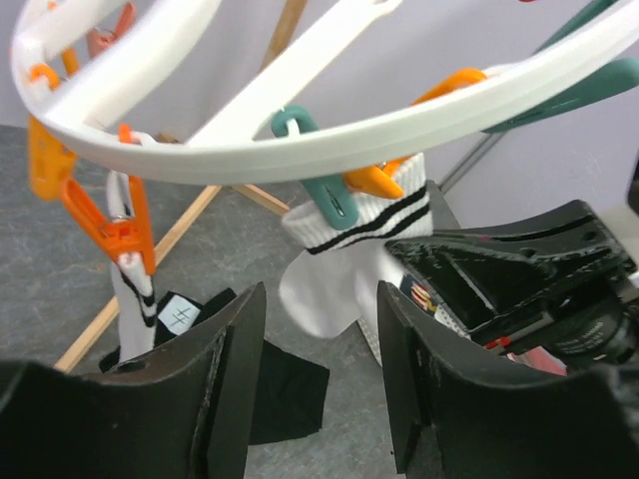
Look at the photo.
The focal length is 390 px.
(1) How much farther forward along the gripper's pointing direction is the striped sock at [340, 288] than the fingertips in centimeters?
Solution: Approximately 6.6 cm
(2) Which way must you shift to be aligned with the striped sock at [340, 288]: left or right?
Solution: Right
